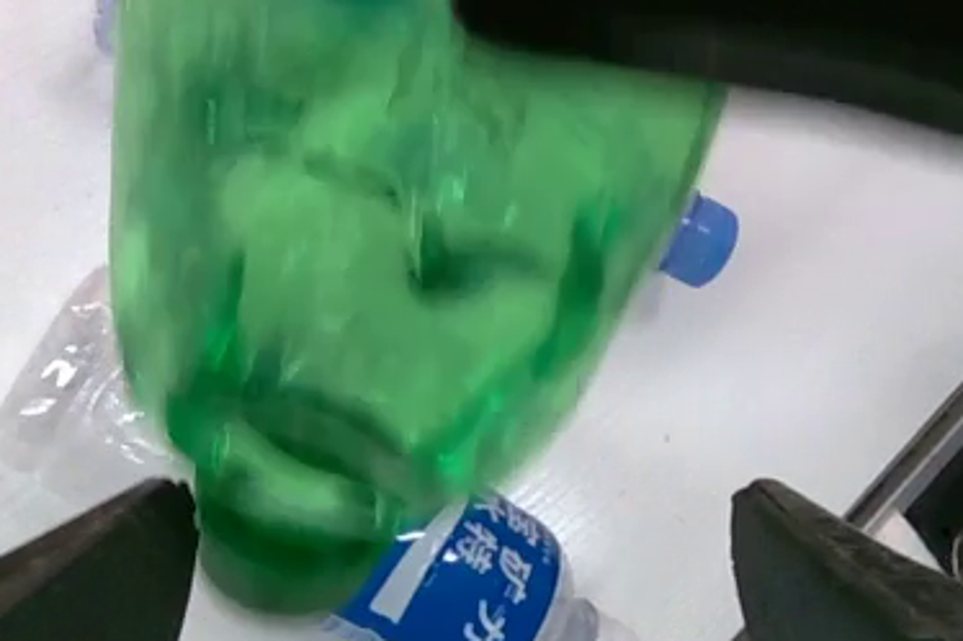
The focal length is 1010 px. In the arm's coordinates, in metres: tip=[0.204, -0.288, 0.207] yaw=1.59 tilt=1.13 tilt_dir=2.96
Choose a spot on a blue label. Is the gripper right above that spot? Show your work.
Blue label: pixel (451, 616)
Spot straight below the gripper: (246, 547)
Offset right in the image ≈ 0.052 m
Offset up in the image ≈ -0.022 m
Image right, in the arm's axes = (cos(yaw), sin(yaw)) = (cos(1.59), sin(1.59)) = (-0.019, 1.000)
Image up, in the arm's axes = (-sin(yaw), cos(yaw)) = (-1.000, -0.019)
Move = offset right × image right + offset up × image up = 0.052 × (-0.019, 1.000) + (-0.022) × (-1.000, -0.019) = (0.021, 0.052) m
Goal = tip + move = (0.204, -0.288) + (0.021, 0.052) = (0.225, -0.236) m
Length of the move = √(0.021² + 0.052²) = 0.056 m
Lined up (within 0.02 m)? 0.056 ≥ 0.02, so no
